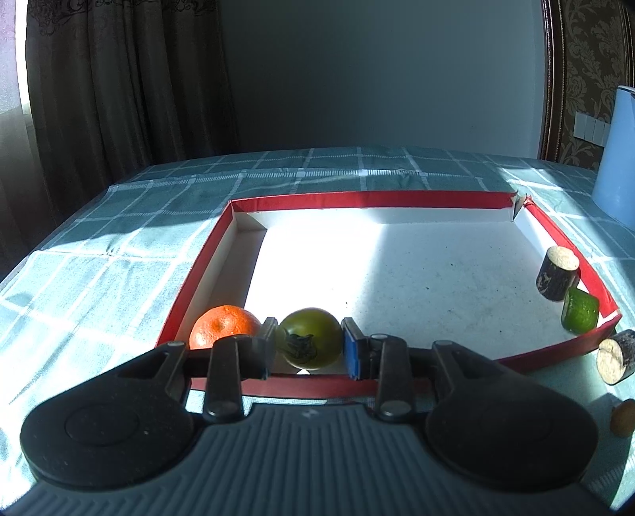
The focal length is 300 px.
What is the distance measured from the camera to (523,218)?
10.38 inches

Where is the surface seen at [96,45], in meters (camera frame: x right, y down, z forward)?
(-0.583, -0.562, 0.491)

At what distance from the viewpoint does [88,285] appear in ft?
0.79

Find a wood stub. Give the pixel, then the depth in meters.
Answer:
(558,278), 0.169 meters

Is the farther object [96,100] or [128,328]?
[96,100]

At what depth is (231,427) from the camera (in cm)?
5.3

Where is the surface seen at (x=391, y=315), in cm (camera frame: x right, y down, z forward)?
(5.6, 4.4, 19.6)

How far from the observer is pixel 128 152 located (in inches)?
28.02

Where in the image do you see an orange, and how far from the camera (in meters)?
(224, 326), 0.153 meters

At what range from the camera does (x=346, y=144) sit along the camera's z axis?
111.0 centimetres

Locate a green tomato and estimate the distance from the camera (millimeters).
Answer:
[312,337], 133 millimeters

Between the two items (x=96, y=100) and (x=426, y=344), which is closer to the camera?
(x=426, y=344)

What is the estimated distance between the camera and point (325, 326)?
137mm

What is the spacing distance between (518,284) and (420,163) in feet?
1.01

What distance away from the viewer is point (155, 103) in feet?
2.54

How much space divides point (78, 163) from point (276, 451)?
37.46 inches

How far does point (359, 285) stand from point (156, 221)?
27.2 cm

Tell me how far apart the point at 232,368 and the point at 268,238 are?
0.21 meters

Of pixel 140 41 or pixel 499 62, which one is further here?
pixel 499 62

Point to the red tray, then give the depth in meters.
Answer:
(369, 197), 0.284 meters

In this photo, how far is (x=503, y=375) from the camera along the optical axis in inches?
2.53
